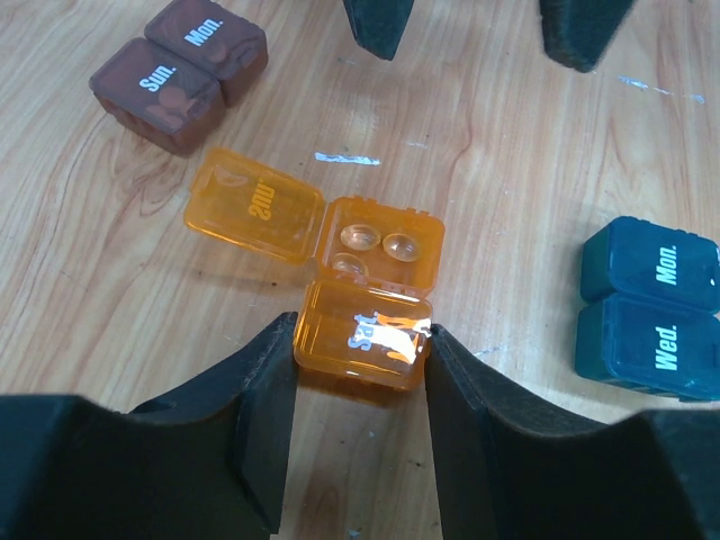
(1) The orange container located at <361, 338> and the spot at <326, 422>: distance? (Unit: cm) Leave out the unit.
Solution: 3.5
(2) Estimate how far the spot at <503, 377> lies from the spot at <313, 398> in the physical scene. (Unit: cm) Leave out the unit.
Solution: 4.1
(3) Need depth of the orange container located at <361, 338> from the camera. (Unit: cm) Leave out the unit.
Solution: 12.9
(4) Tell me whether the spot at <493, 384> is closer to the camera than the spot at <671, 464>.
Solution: No.
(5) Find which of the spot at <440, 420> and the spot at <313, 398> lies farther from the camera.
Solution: spot at <313, 398>
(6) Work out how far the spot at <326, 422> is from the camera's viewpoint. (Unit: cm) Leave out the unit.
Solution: 14.3
